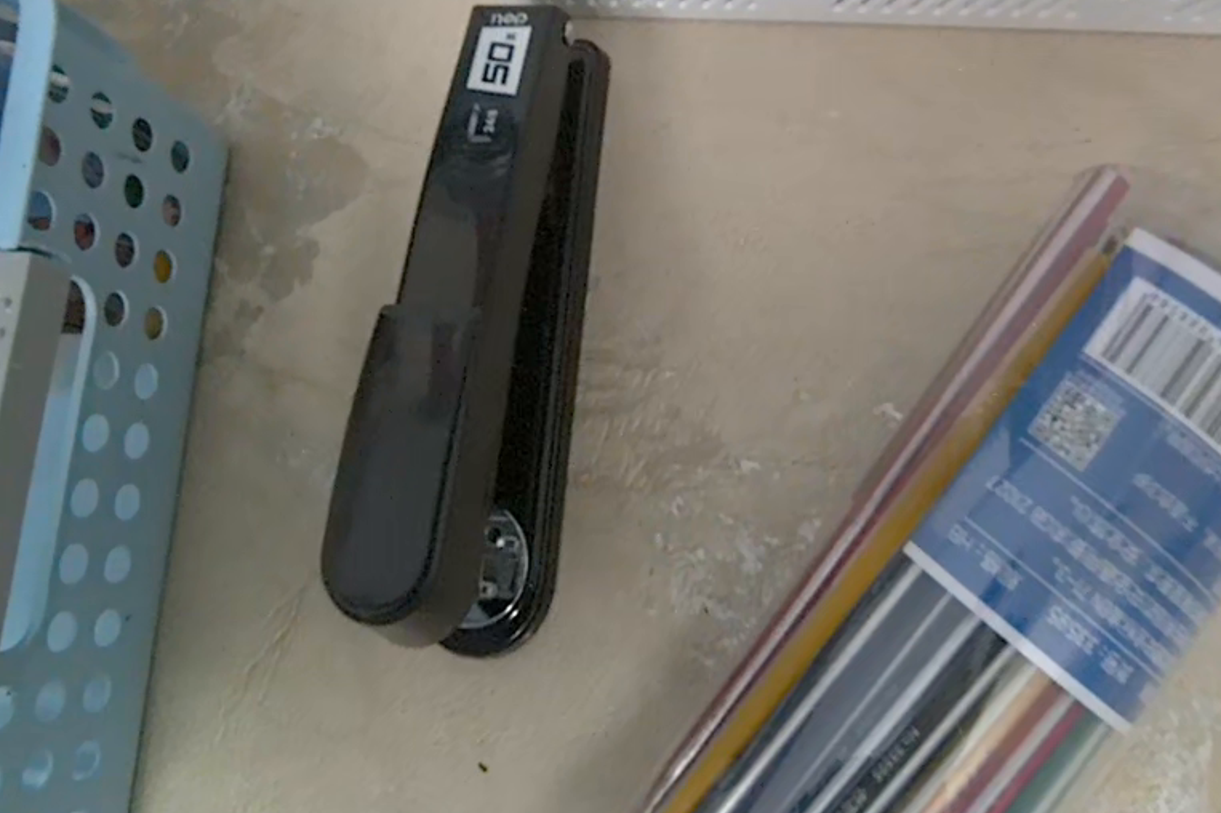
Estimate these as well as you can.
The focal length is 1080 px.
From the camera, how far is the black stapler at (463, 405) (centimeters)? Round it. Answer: ~23 centimeters
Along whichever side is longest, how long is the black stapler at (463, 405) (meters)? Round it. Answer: ~0.14 meters
